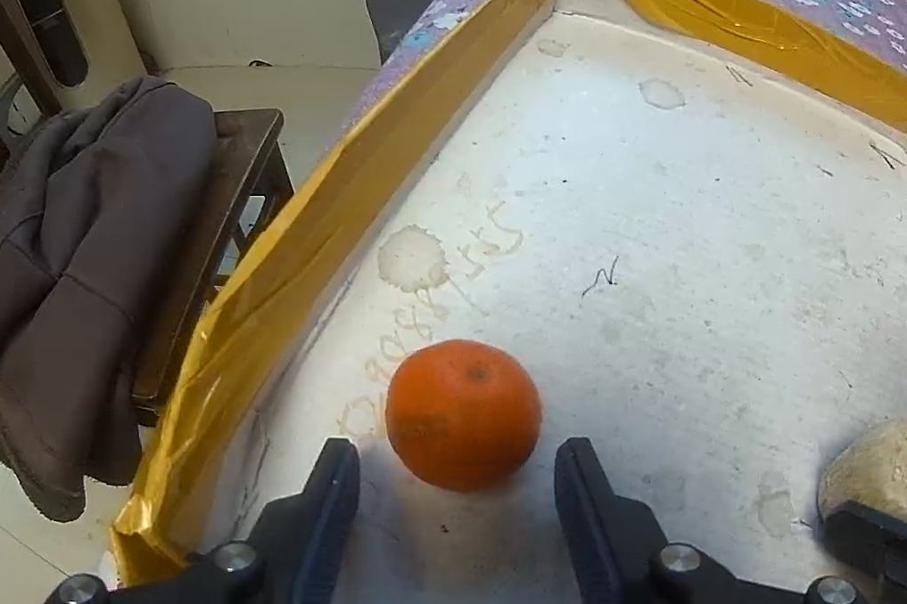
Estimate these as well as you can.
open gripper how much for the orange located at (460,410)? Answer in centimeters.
3.4 cm
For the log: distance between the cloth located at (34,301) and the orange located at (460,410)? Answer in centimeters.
50.6 cm
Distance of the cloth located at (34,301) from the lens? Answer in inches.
16.3 in
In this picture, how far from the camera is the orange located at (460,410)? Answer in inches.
4.3 in
